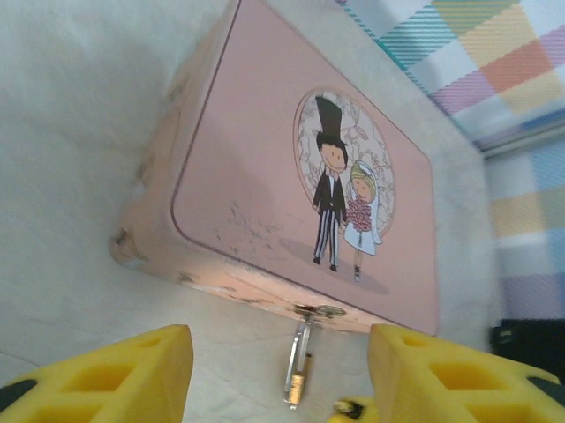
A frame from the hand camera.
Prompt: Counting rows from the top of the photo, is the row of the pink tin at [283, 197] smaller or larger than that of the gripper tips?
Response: smaller

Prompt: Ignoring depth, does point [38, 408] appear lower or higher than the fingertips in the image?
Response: lower

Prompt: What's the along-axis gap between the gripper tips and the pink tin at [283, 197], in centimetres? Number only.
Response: 11.3

